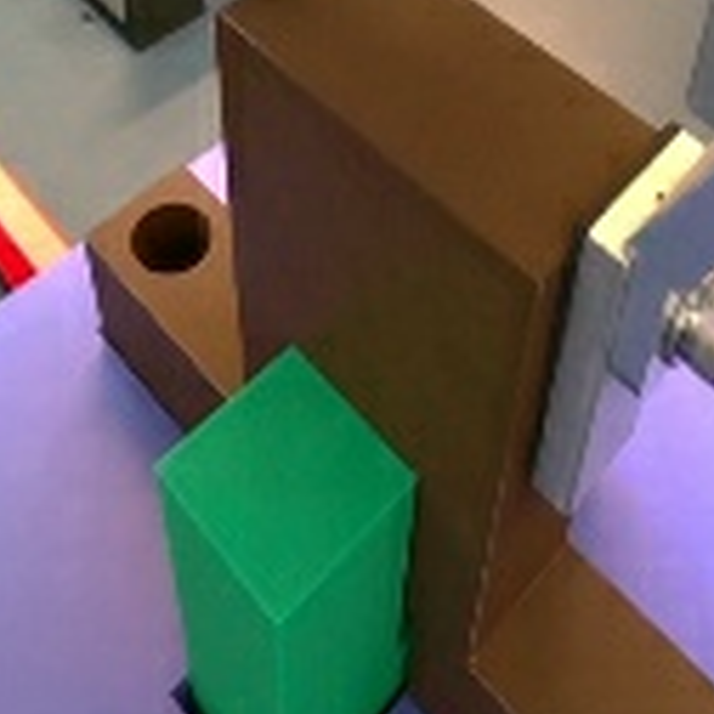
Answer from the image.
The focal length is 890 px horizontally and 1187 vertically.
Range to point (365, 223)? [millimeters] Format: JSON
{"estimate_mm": 133}
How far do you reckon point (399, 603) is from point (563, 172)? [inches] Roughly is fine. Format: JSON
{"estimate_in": 3}
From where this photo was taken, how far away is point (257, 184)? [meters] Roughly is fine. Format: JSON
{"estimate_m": 0.15}
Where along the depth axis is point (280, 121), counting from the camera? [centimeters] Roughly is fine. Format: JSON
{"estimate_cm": 14}
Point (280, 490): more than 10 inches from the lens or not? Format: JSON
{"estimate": false}
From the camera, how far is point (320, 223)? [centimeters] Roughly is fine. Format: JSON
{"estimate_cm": 14}
